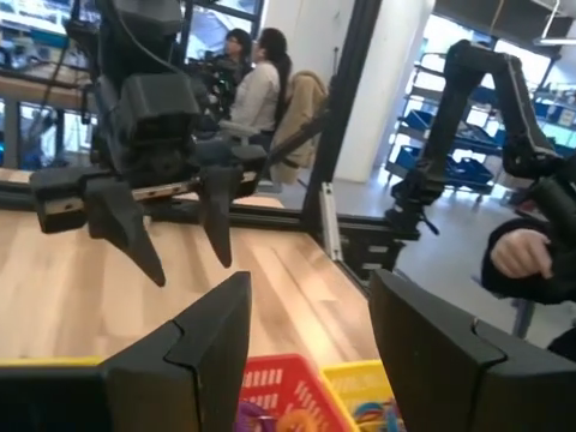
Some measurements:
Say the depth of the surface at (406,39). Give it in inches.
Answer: 163.2 inches
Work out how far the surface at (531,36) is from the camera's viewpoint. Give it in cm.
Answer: 497.4 centimetres
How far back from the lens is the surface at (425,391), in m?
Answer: 0.076 metres
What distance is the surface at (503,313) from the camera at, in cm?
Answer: 258.9 centimetres
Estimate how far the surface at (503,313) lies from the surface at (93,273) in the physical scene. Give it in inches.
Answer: 108.4 inches
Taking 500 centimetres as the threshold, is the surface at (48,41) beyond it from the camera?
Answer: nope
